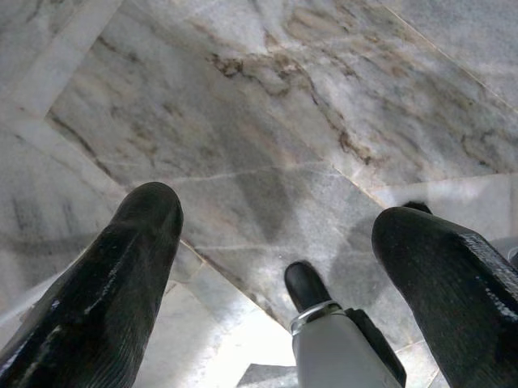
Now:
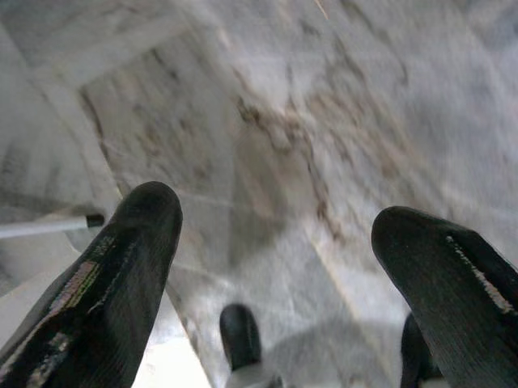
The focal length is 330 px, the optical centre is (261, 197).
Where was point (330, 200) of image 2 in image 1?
[349, 126]
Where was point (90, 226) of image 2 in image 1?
hidden
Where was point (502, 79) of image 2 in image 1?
out of view
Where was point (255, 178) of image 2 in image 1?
[264, 134]
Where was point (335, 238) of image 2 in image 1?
[368, 164]
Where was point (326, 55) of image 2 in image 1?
out of view
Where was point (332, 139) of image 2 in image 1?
[328, 59]
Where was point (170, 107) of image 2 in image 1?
[146, 95]
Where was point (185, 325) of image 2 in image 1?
[255, 300]
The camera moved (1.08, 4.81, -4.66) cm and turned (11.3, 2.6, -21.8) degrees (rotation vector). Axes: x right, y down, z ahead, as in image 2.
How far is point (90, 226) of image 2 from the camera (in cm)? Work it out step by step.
Same point in image 1: hidden, so can't triangulate
Depth ≈ 65.2 cm
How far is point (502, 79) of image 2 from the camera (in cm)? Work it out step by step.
Same point in image 1: out of view, so can't triangulate
Depth ≈ 79.2 cm
